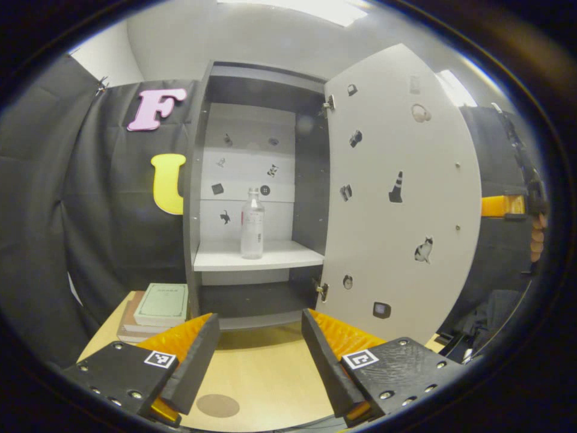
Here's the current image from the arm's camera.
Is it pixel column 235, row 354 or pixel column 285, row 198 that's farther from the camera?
pixel column 285, row 198
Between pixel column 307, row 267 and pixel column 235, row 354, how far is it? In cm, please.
42.6
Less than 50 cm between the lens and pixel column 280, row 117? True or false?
false
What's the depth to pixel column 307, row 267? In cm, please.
64.7
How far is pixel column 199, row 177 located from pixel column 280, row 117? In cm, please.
46.7
